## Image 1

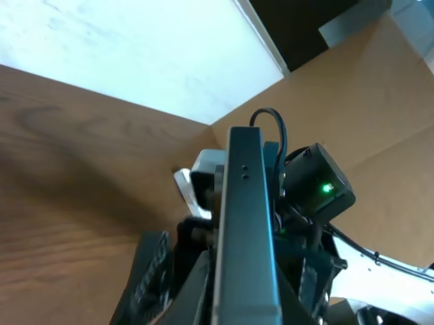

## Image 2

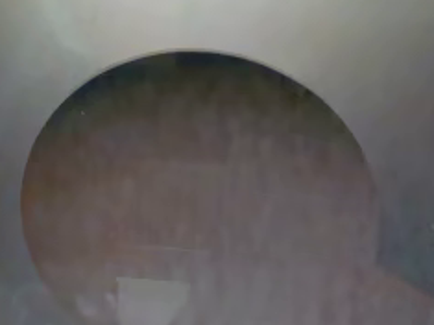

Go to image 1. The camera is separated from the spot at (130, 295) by 7.3 inches.
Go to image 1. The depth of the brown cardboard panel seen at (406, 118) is 35.1 inches.
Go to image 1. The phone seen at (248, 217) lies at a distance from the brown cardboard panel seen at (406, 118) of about 40.3 inches.
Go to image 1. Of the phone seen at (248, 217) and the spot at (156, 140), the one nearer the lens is the phone seen at (248, 217).
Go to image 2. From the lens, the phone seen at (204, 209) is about 3.0 inches away.
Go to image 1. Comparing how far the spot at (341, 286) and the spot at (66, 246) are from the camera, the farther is the spot at (66, 246).
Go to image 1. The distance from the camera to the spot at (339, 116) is 38.6 inches.
